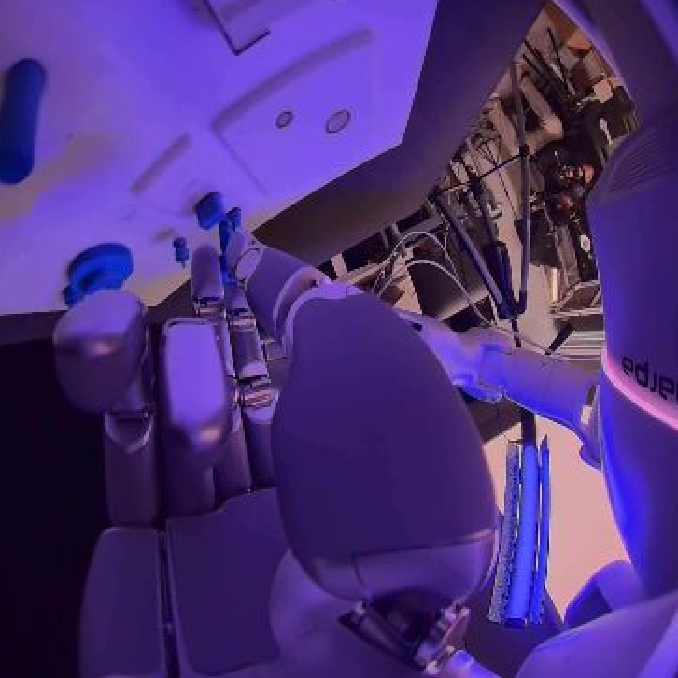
**Of point <482, 215> and point <155, 219>, which one is farther from the camera?**
Point <482, 215>

**From where the camera stands, is point <363, 105> or point <434, 101> closer?**
Point <363, 105>

**Say the depth of point <378, 81>. Report lengths in inches.**
About 6.1 inches

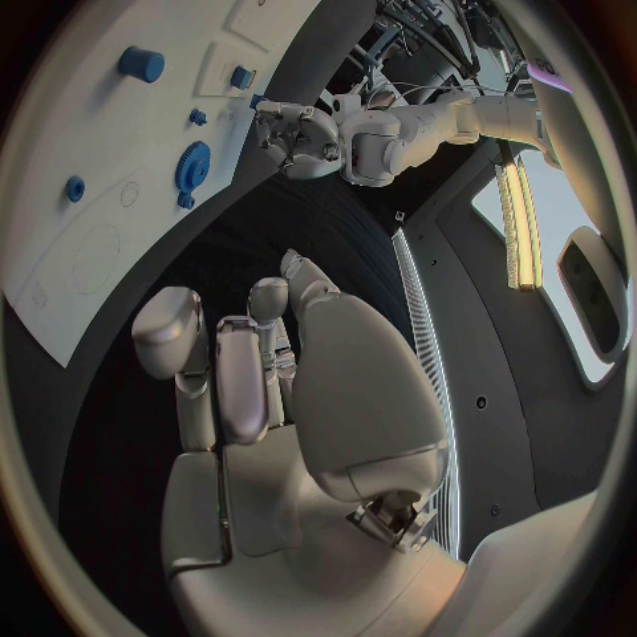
**Of point <455, 197> and point <215, 142>, which one is farther from the camera?**
Point <455, 197>

**From where the camera stands, is point <461, 337> or point <412, 205> closer?**
Point <461, 337>

**Say the depth of point <416, 293>. Report lengths in inches.**
About 74.1 inches

